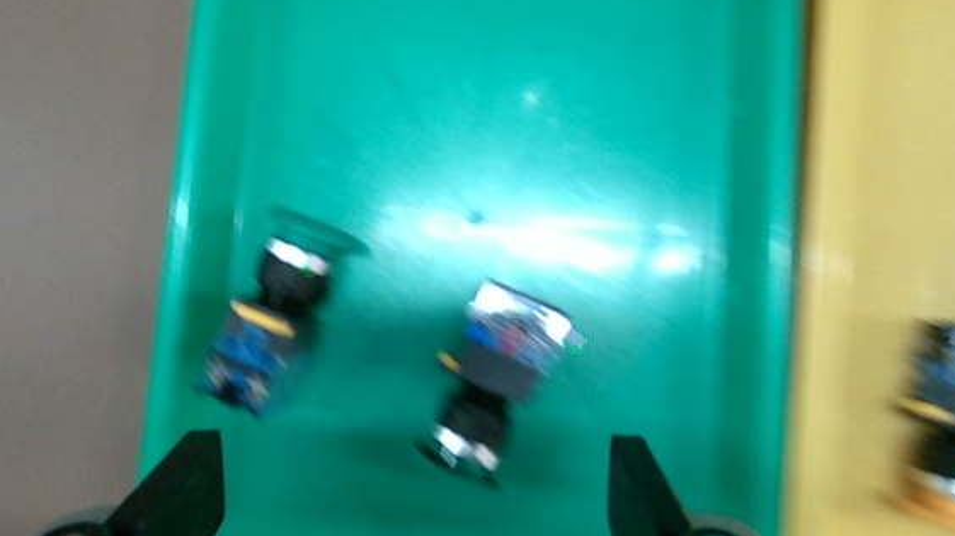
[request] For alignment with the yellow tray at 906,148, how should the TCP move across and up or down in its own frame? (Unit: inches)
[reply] Aligning the claw with the yellow tray at 906,148 in the gripper's own frame takes 8.0 inches to the right and 2.9 inches up.
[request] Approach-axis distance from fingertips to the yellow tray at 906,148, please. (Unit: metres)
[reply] The yellow tray at 906,148 lies ahead of the gripper tips, along the gripper axis, by 0.125 metres.
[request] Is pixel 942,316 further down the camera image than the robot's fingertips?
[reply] No.
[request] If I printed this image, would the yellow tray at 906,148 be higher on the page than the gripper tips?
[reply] Yes.
